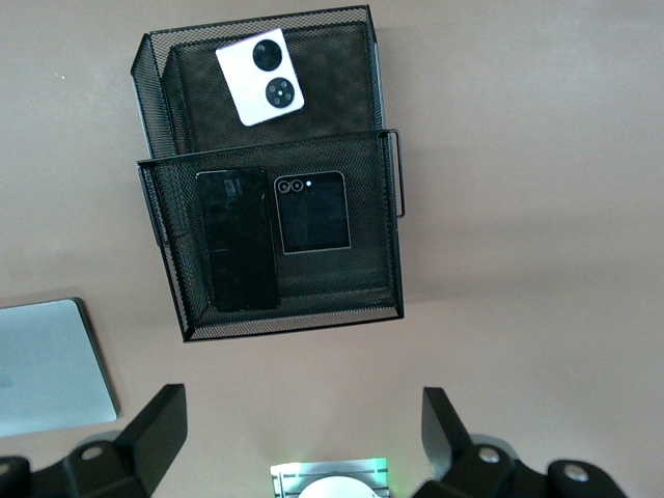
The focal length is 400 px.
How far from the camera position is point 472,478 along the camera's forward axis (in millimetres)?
96

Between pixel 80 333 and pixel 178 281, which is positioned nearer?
pixel 178 281

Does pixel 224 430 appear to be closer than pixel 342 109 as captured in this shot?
No

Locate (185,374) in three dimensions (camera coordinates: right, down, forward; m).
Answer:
(-0.234, 0.193, 0.626)

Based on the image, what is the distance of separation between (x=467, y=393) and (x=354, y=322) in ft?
1.036

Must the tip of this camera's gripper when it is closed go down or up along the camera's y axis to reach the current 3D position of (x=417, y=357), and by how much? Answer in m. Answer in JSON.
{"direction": "down", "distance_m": 0.105}

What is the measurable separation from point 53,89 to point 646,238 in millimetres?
834

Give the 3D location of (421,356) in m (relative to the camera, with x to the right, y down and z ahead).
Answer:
(0.134, 0.163, 0.620)

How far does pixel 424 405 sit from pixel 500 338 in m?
0.527

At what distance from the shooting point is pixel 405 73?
511mm

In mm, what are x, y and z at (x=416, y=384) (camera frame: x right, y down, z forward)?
(129, 212, 633)

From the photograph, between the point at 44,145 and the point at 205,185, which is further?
the point at 44,145

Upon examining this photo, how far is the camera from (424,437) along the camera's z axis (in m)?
0.142

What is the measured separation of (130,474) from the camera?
104mm

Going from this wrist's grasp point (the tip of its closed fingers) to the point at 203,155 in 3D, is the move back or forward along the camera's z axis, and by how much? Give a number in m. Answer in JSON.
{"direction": "forward", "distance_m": 0.230}

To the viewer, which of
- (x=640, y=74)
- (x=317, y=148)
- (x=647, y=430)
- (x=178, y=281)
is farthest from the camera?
(x=647, y=430)

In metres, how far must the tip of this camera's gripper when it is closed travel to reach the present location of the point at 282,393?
0.507

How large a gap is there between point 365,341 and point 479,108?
1.202 feet

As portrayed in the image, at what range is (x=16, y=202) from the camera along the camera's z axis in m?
0.552

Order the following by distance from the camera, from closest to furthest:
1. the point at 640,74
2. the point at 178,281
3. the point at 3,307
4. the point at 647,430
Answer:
the point at 178,281, the point at 640,74, the point at 3,307, the point at 647,430

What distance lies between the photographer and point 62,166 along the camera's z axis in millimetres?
539

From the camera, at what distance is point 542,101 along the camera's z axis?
52.0 centimetres

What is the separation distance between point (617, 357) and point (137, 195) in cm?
75.8

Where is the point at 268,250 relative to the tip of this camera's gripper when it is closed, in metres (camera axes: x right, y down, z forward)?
(-0.061, -0.060, 0.269)

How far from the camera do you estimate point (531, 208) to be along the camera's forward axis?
558mm

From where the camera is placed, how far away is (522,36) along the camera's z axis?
0.499m

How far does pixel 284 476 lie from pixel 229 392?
185 mm
